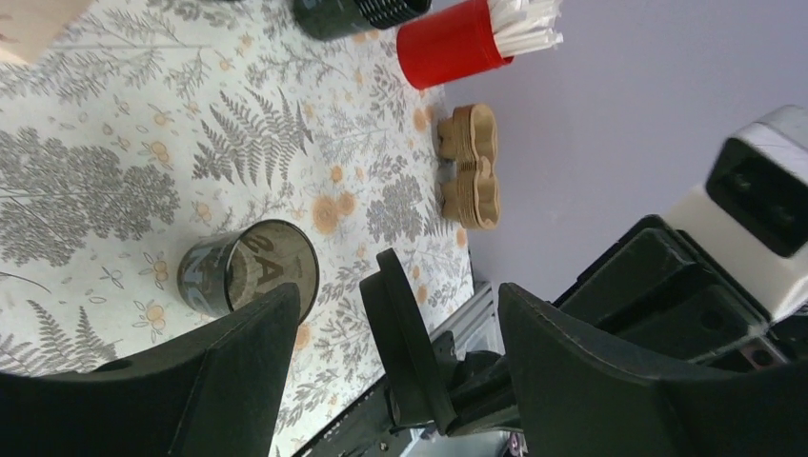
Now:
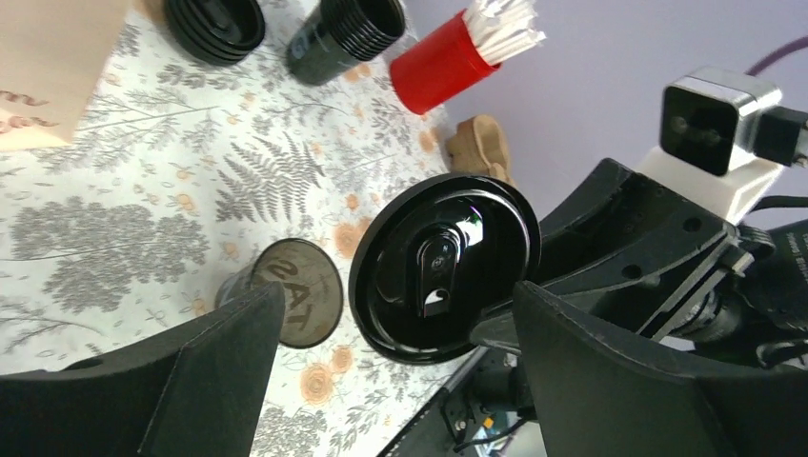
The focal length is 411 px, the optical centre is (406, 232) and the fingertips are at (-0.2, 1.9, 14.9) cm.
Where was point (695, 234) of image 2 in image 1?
[712, 333]
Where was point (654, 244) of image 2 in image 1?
[661, 335]
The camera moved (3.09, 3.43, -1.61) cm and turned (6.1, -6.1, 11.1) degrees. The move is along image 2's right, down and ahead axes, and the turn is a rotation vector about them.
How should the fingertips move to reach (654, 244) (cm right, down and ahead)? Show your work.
Match in image 1: (661, 335)
Lens distortion: small
With the camera's turn undone = (661, 335) rotated by (-6.1, 6.1, -11.1) degrees = (756, 331)
Disparity in x = 756 − 654 = 102 px
Pixels from centre = 756 − 406 = 350 px
Depth = (focal length × move right − pixels from centre × move ahead) ÷ disparity = (411 × 3.09 − 350 × (-1.61)) ÷ 102 = (1269.99 − (-563.5)) ÷ 102 = 1833.49 ÷ 102 = 18.0 cm
Right of the camera = (x − centre x) × depth ÷ focal length = (654 − 406) × 18.0 ÷ 411 = 10.9 cm
Down from the camera = (y − centre y) × depth ÷ focal length = (244 − 232) × 18.0 ÷ 411 = 0.5 cm
From the fingertips = (right, down, depth) − fingertips = (10.9, 0.5, 18.0) − (-0.2, 1.9, 14.9) = (11.1, -1.4, 3.1) cm
Is that point where the fingertips would close? no
